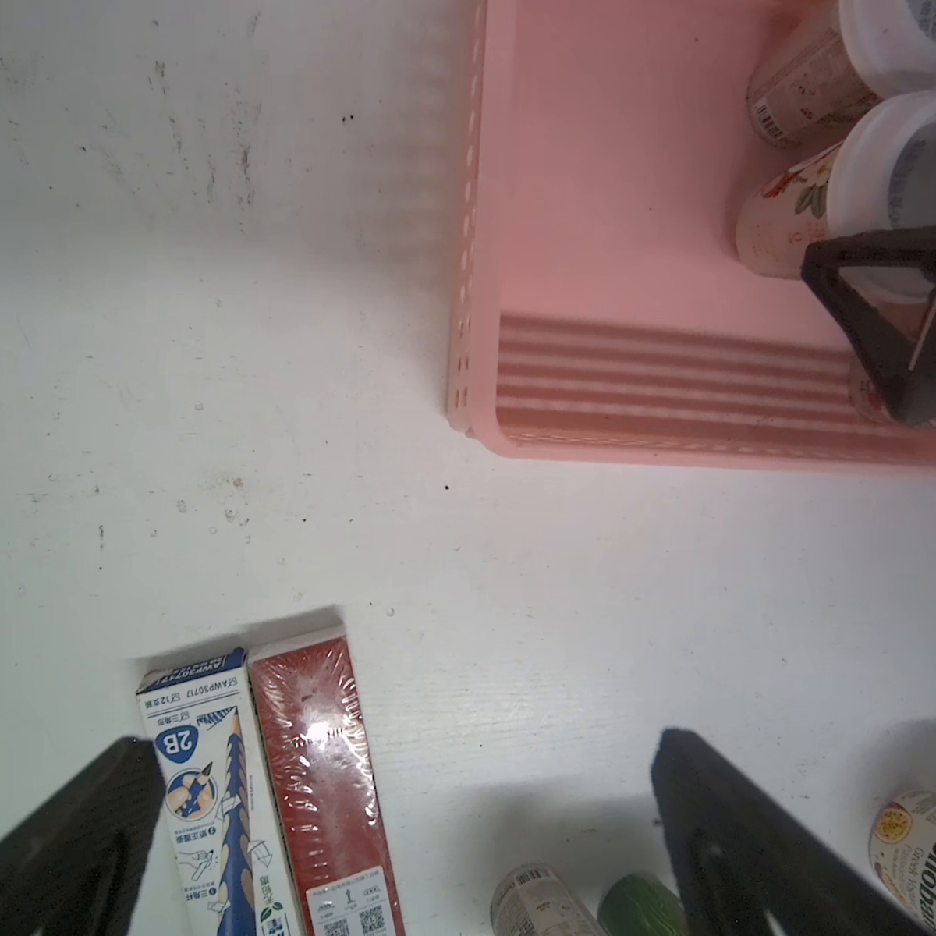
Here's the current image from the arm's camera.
If this photo were printed and then turned round through a full circle, which side would the pink basket @ 625,349 be on, right or left?
(1) left
(2) right
Answer: (2) right
Taking x to grow rightward, would the offset dx = x_object - x_centre for the pink basket @ 625,349 be negative or positive?
(1) negative
(2) positive
Answer: (2) positive
